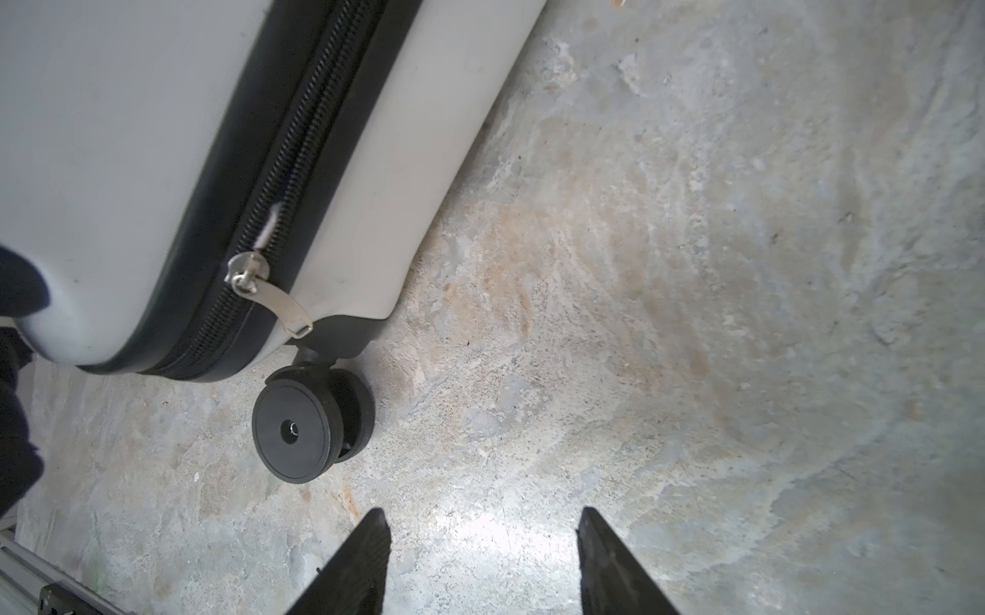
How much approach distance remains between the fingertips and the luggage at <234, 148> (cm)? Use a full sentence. Along the tool axis, the luggage at <234, 148> sits beyond the tool tip by 6.5 centimetres.
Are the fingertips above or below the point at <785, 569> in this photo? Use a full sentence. The fingertips appear above the point at <785, 569> in the photo.
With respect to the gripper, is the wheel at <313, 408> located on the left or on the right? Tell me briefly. The wheel at <313, 408> lies to the gripper's left.
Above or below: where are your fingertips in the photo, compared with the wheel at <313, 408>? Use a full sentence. The fingertips appear below the wheel at <313, 408> in the photo.
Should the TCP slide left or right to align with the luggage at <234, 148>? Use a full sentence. To bring the tool in line with the luggage at <234, 148>, nudge it left.
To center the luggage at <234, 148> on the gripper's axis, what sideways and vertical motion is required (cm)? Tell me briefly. Move the gripper 7.6 centimetres left and 8.7 centimetres up.
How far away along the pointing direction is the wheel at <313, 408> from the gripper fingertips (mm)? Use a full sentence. Projected onto the approach axis, the distance from the fingertips to the wheel at <313, 408> comes to 92 millimetres.
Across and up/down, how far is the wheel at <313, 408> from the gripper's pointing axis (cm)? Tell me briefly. Shift 8.7 centimetres left and 3.4 centimetres down.
